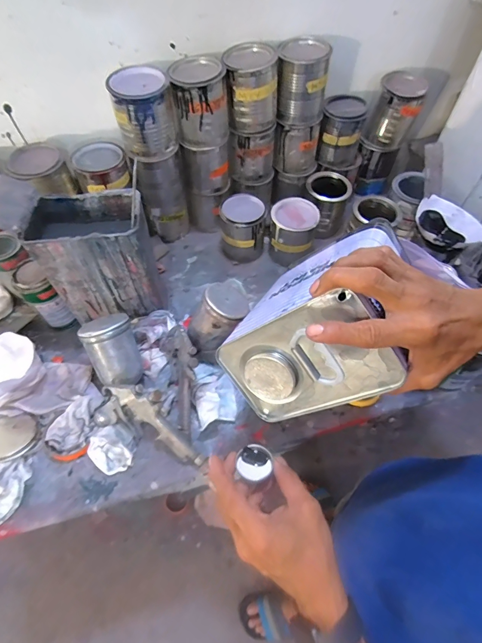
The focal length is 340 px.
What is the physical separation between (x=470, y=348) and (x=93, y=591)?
4.314 feet

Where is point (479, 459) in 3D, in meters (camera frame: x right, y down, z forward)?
(0.274, 0.159, 0.393)

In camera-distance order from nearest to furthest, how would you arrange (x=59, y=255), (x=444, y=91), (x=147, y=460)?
(x=59, y=255) → (x=147, y=460) → (x=444, y=91)

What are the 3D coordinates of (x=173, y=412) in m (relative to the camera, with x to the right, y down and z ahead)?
(-0.117, 0.157, 0.589)

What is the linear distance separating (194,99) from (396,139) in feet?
1.556

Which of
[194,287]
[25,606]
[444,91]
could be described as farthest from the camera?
[25,606]

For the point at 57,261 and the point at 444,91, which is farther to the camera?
the point at 444,91

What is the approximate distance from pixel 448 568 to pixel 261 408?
0.670 ft

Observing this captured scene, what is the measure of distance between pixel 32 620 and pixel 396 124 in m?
1.666

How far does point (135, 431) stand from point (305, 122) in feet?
2.226

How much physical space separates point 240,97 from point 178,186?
202mm

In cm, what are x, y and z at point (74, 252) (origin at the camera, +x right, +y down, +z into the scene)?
(-24.1, -9.9, 49.6)

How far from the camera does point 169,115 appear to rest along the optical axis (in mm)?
602

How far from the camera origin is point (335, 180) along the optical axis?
2.585 ft

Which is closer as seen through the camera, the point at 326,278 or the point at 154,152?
the point at 326,278

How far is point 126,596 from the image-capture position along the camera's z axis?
108.1cm

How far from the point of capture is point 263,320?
334 mm

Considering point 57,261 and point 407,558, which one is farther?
point 57,261

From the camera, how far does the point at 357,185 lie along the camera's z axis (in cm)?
90.1

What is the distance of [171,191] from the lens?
0.713 m

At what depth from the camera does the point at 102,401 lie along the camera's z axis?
57.5 centimetres

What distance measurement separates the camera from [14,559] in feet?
3.634

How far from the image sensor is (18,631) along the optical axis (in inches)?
40.32
